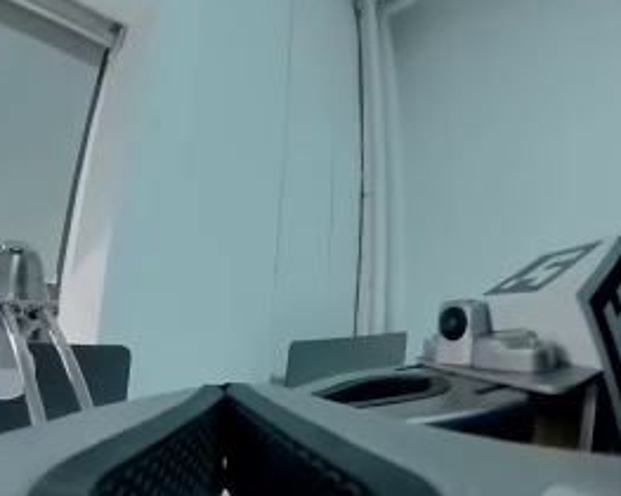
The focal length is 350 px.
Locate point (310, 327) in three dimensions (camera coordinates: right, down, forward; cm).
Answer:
(0.4, 26.0, 117.5)

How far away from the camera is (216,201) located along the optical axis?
2.764 ft

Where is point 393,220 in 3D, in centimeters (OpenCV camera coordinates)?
(36.1, -11.5, 156.9)

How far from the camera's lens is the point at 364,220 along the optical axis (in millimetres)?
1505

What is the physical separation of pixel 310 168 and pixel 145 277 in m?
0.712

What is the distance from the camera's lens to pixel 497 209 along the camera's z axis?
57.18 inches

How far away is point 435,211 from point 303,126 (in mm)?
742

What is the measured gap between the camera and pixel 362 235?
149.7 cm

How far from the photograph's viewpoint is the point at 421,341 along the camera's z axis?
1.522 metres

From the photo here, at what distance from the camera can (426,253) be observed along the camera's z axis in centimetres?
157.6

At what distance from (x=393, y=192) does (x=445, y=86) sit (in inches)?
23.57

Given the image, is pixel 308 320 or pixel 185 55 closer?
pixel 185 55

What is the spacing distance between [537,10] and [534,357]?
196.6 cm

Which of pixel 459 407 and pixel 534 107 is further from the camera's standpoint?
pixel 534 107

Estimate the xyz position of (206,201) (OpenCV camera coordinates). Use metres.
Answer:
(-0.245, -0.109, 0.814)

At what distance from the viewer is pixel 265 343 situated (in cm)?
98.5

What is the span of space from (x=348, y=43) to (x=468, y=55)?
0.592 m

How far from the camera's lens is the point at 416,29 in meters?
1.713

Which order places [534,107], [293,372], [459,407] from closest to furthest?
[459,407]
[293,372]
[534,107]

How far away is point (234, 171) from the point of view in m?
0.898

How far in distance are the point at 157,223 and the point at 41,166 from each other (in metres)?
0.304

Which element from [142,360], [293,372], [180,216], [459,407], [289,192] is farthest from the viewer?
[289,192]
